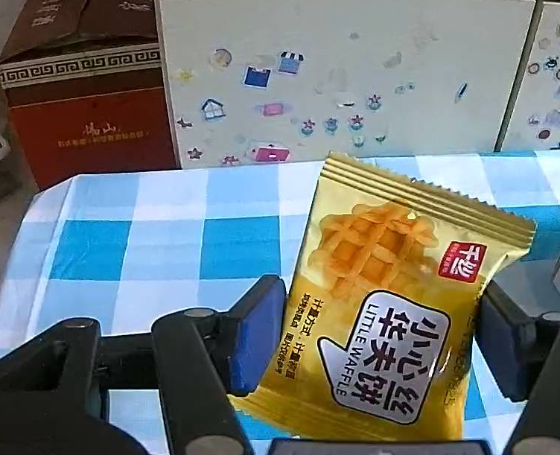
1. What's the distance from my viewpoint to the spot at 210,202?
0.414 m.
2. Tell me the distance from the camera to the spot at 532,72.
0.388 m.
3. The spot at 353,298: less than 0.3 m from camera?
Yes.
4. Depth check: which is nearer the camera, the spot at 540,65 or the spot at 398,181?
The spot at 398,181.
5. I need to know which of the spot at 79,126 and the spot at 71,405 is farther from the camera.
The spot at 79,126.
